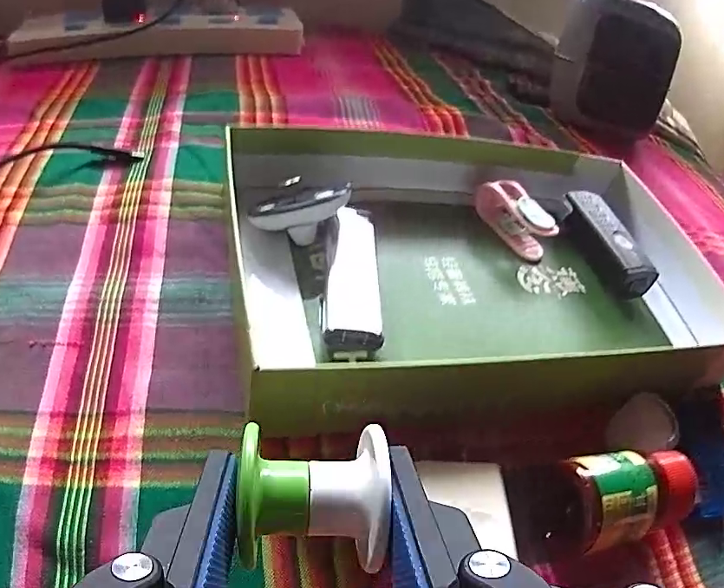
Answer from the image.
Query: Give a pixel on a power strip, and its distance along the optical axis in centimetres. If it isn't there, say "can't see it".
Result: [158, 36], 38.3 centimetres
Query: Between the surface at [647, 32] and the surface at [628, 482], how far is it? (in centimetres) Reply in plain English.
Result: Close to 39.7 centimetres.
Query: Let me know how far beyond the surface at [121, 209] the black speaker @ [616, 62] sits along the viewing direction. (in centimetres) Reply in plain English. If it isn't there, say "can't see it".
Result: Looks like 15.6 centimetres.
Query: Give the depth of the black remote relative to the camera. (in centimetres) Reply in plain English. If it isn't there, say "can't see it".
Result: 25.4 centimetres.
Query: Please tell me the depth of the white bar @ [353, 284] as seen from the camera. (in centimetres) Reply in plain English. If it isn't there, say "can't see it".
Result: Roughly 20.9 centimetres.
